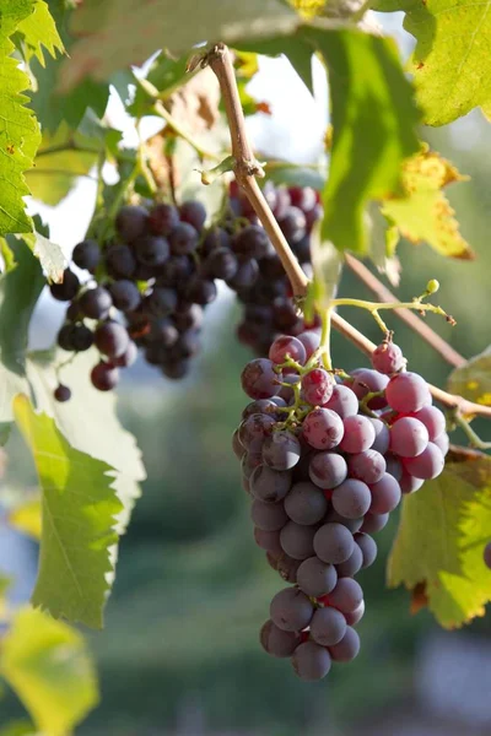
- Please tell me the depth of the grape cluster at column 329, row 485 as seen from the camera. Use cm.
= 54.9
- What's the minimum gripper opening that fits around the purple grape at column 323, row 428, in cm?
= 1.7
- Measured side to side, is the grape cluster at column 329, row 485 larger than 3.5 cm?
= Yes.
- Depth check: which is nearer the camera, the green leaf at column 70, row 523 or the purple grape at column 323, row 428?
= purple grape
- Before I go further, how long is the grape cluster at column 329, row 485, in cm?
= 14.5
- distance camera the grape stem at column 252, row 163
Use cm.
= 55.6
